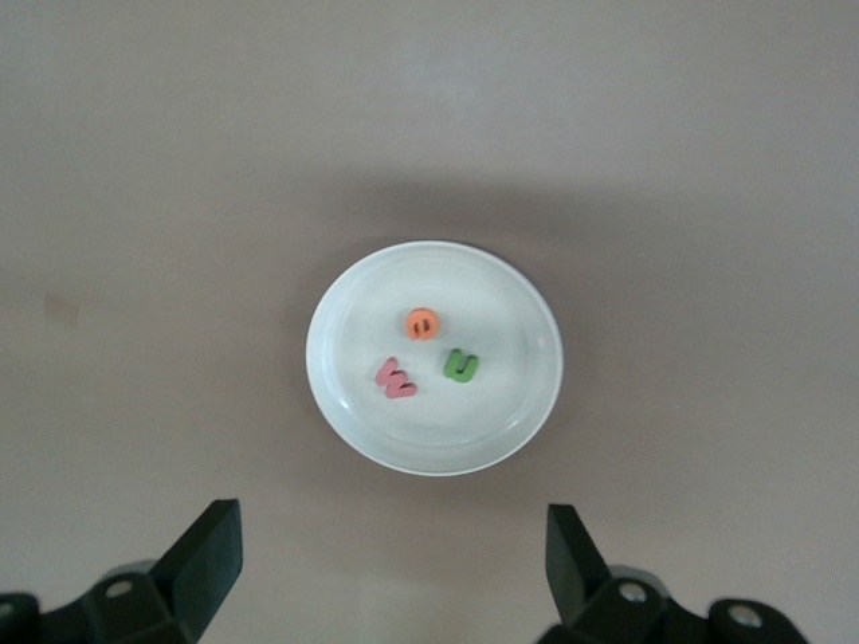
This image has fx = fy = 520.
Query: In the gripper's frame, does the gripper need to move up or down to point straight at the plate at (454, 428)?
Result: Down
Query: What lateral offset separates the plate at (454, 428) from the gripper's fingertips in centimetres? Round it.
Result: Right: 3 cm
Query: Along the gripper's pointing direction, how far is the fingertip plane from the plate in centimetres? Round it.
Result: 27 cm
